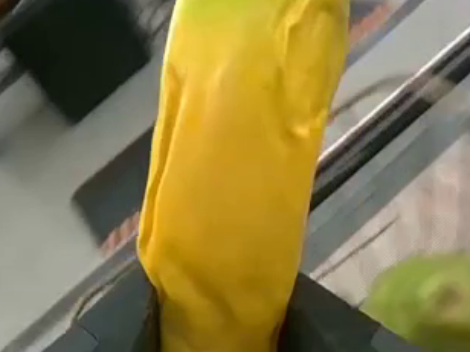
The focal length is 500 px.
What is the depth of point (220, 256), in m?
0.08
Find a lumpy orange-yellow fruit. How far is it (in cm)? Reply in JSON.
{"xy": [257, 41], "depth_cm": 7.3}
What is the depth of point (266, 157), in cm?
7.8
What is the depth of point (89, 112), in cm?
251.5
